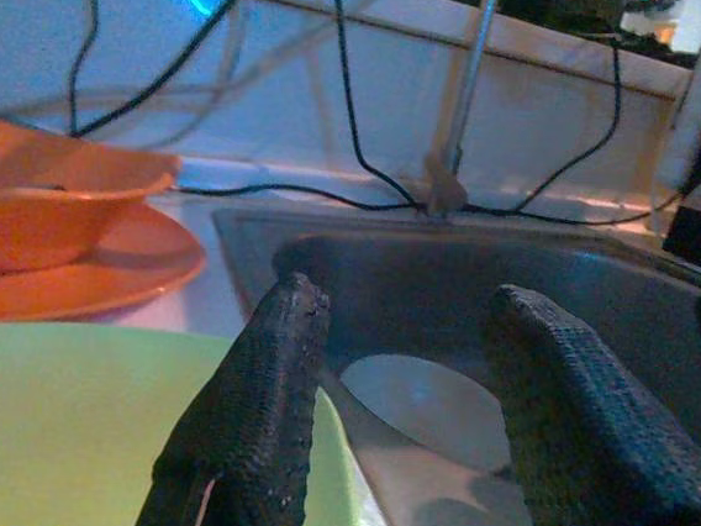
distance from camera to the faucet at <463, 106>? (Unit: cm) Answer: 54 cm, roughly.
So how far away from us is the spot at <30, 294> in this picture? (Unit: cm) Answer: I'd say 27 cm.
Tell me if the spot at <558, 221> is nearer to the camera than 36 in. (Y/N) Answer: Y
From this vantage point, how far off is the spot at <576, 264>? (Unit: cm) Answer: Its depth is about 60 cm.
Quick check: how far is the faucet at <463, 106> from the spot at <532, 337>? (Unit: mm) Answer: My estimate is 506 mm.
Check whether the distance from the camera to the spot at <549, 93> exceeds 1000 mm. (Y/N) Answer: N
